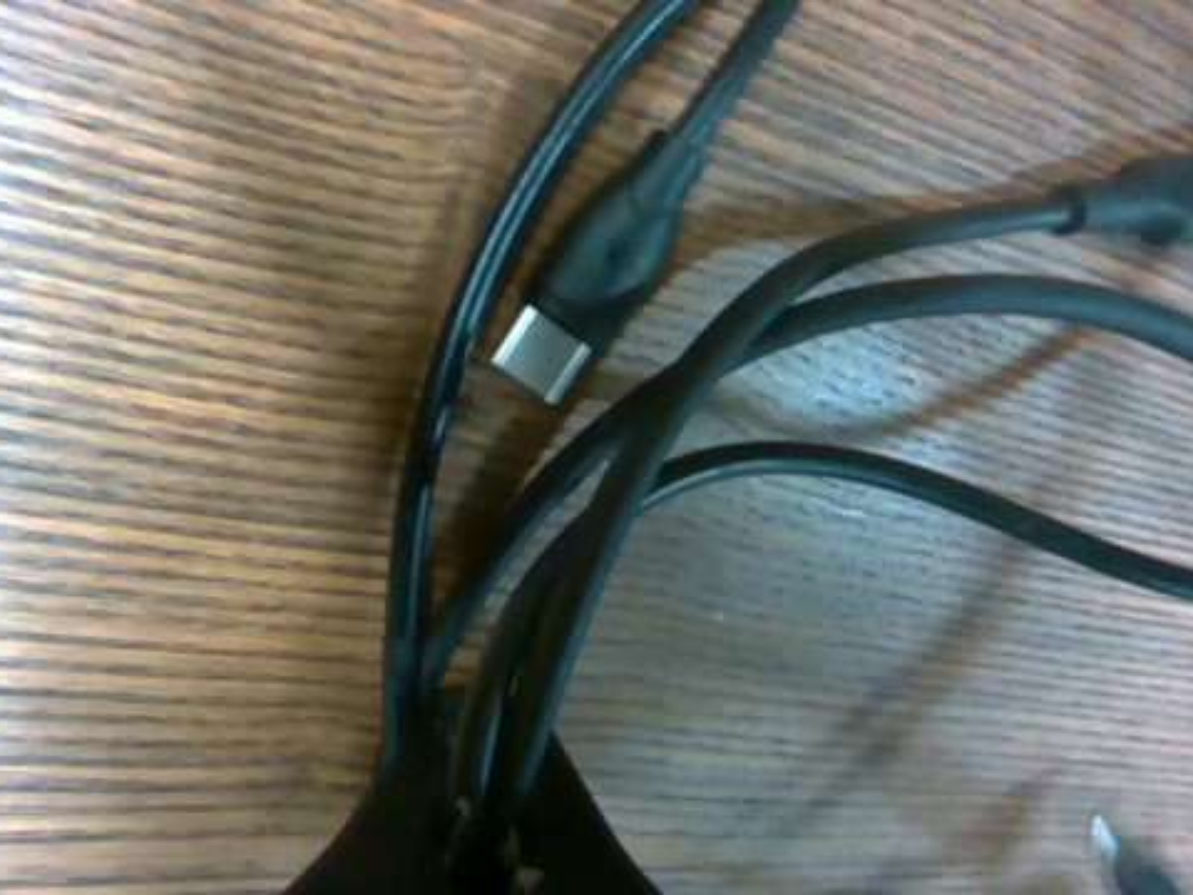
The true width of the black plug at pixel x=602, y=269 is 12 millimeters.
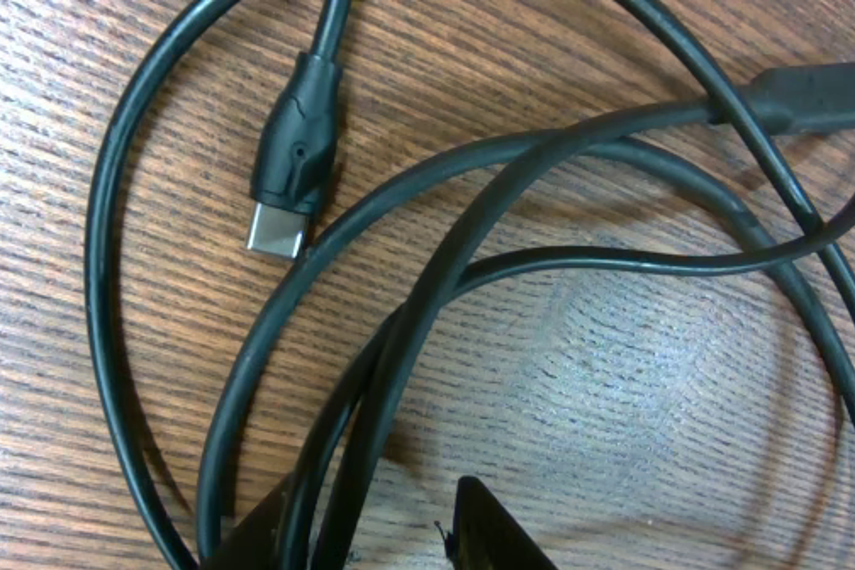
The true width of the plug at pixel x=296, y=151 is 11 millimeters.
